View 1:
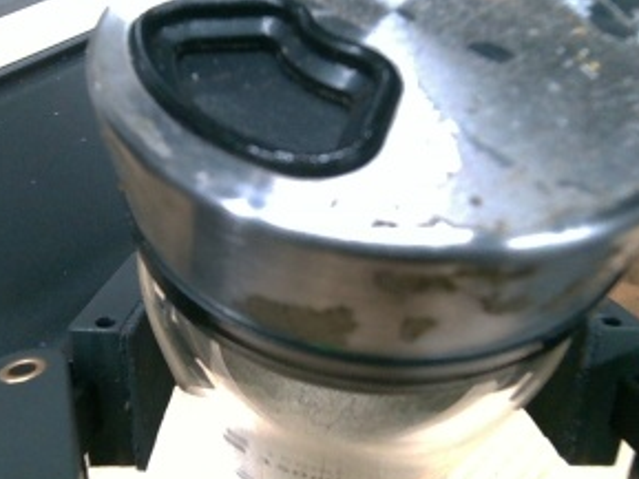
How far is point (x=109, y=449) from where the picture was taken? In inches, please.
3 inches.
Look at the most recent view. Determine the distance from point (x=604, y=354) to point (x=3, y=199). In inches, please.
9 inches.
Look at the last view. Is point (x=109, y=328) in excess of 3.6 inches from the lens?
No.
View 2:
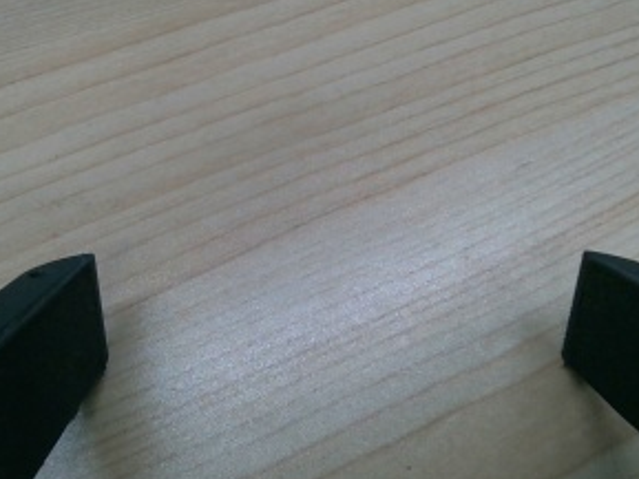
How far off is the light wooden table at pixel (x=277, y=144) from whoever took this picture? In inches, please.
6 inches.
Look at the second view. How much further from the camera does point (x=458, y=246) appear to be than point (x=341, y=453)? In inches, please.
1 inch.
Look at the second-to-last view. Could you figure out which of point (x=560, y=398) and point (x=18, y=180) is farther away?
Point (x=18, y=180).
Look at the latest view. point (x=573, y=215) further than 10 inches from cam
No.
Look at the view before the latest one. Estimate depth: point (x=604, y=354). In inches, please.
3 inches.
